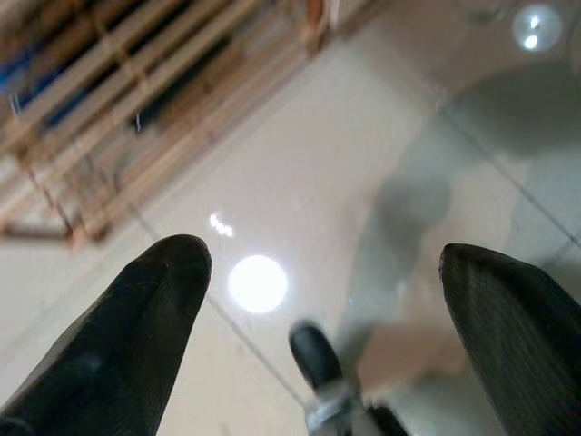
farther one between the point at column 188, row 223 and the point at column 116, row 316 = the point at column 188, row 223
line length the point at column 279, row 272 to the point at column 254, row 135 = 26.7 centimetres
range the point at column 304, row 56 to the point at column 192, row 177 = 32.2 centimetres
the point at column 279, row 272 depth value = 70.3 centimetres
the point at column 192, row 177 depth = 70.9 centimetres
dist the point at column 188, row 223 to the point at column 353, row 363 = 40.5 centimetres
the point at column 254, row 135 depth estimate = 71.2 centimetres
